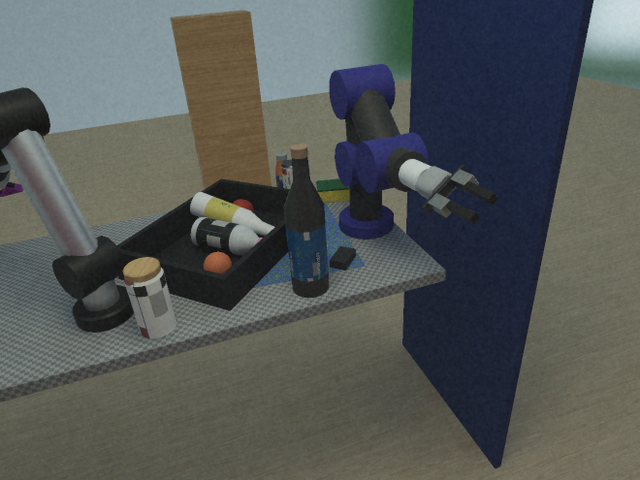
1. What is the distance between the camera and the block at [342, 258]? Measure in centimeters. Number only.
103.6
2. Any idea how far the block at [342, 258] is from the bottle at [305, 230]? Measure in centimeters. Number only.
18.7
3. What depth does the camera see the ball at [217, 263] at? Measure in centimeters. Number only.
98.8
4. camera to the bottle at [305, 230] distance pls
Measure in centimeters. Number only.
87.5
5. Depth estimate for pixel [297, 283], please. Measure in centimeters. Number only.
94.7
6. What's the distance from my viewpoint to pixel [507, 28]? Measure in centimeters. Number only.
99.4
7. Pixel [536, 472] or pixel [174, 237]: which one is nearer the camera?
pixel [174, 237]
